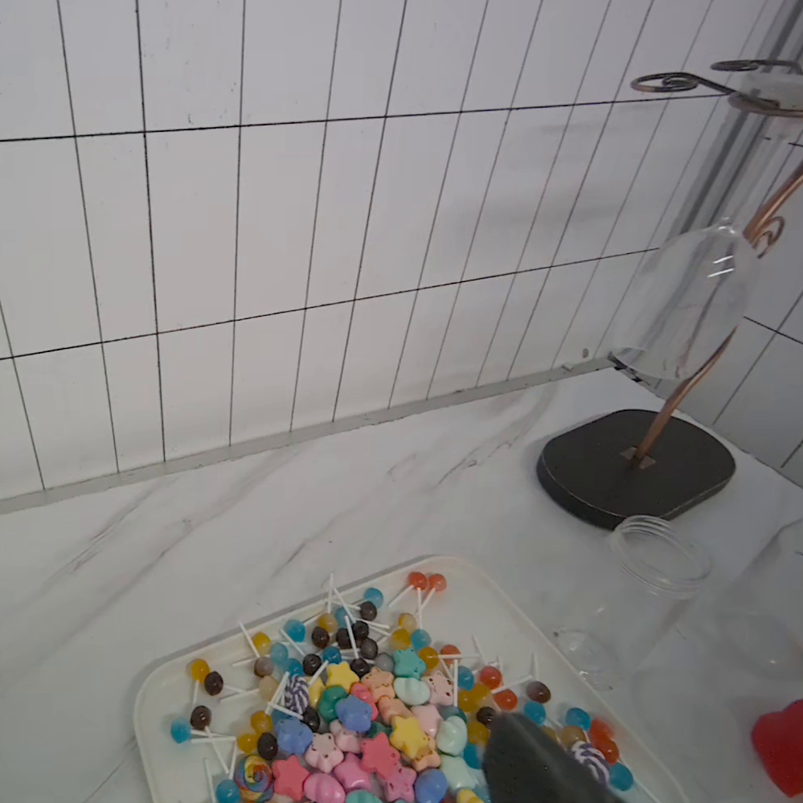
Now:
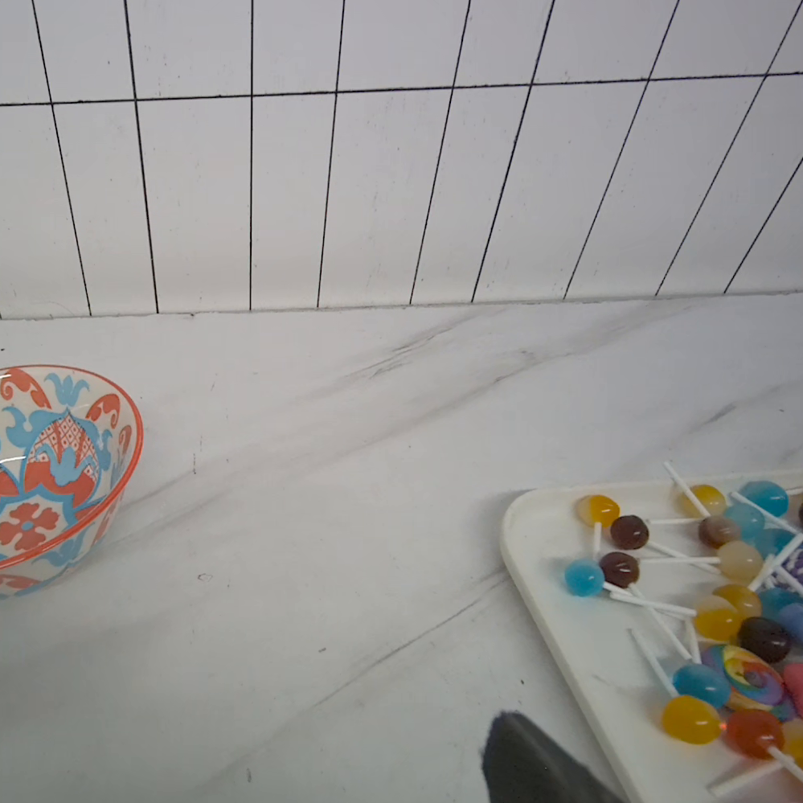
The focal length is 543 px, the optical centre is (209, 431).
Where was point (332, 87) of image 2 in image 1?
[8, 354]
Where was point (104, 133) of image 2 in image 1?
out of view
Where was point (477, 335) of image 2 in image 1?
[152, 510]
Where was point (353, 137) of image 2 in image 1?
[35, 381]
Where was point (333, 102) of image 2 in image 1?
[12, 364]
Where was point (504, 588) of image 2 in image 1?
[136, 749]
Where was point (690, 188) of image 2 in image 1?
[282, 370]
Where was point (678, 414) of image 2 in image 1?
[268, 560]
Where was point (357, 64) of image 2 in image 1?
[23, 335]
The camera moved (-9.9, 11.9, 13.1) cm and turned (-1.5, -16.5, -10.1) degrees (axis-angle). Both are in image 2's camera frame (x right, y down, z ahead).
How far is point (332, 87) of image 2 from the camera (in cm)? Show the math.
Same point in image 1: (8, 354)
Lens distortion: small, but non-square pixels can throw off triangulation
Estimated depth ≈ 35.5 cm
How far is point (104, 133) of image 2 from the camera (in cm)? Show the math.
Same point in image 1: out of view, so can't triangulate
Estimated depth ≈ 37.0 cm
